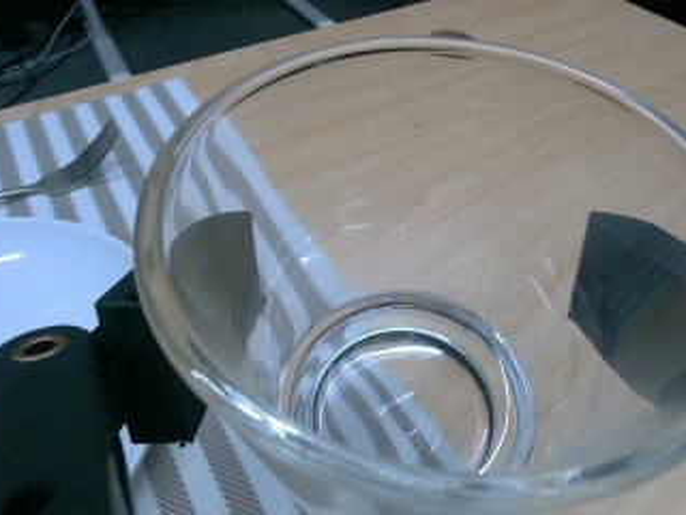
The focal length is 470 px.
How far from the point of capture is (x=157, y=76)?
400mm

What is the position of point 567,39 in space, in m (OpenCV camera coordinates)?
(0.231, -0.224, 0.455)

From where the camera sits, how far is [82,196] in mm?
309

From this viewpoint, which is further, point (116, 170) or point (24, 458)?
point (116, 170)

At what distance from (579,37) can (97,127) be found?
1.497ft

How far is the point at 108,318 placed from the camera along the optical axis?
0.08 m

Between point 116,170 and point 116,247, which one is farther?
point 116,170

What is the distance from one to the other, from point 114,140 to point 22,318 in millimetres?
151

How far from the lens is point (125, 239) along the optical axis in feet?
0.93

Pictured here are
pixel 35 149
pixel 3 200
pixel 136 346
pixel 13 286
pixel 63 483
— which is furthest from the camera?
pixel 35 149

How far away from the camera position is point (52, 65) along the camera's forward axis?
5.649 feet

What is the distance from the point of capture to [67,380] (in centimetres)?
6.5

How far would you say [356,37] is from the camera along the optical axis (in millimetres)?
452

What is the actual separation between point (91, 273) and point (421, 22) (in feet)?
1.29

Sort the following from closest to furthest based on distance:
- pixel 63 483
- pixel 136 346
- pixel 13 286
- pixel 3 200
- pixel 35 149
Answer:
pixel 63 483, pixel 136 346, pixel 13 286, pixel 3 200, pixel 35 149

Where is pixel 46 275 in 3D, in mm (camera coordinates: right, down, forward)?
(-157, 10, 261)

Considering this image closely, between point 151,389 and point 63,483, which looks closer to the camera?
point 63,483

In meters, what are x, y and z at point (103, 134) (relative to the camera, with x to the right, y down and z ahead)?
(-0.160, -0.083, 0.327)

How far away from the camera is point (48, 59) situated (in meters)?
1.75

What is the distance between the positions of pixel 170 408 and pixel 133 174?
27.7 centimetres

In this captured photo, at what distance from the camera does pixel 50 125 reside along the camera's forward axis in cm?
35.7

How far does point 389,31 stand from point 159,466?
1.397 ft

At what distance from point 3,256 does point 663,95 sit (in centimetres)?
50.8
